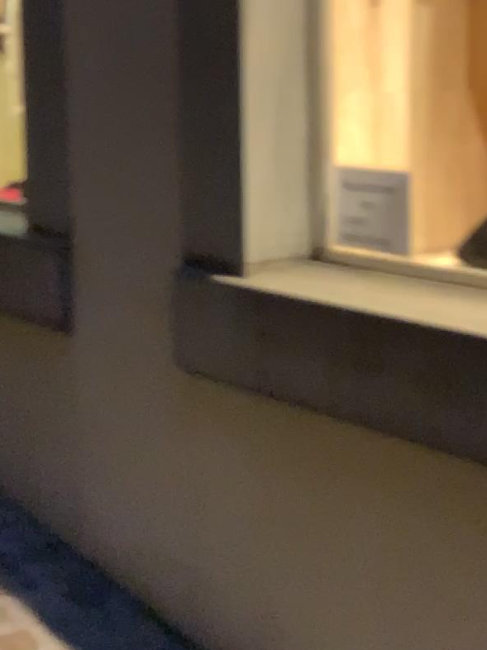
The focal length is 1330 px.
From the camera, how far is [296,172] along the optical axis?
7.35ft

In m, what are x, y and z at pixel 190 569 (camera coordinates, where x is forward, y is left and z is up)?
(2.47, 0.09, -0.43)

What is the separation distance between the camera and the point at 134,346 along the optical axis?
253cm

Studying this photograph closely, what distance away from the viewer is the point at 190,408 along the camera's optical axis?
2.40 meters

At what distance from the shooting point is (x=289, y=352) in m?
2.11

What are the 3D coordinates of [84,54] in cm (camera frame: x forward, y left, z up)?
(249, 30, 51)

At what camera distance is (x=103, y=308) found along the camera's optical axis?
8.49ft

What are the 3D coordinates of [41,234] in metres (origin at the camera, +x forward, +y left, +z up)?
(2.76, 0.42, 0.19)

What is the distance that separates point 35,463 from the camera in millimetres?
2973

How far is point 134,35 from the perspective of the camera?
2.38 meters

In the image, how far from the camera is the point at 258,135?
217 centimetres

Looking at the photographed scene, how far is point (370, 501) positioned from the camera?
6.70ft
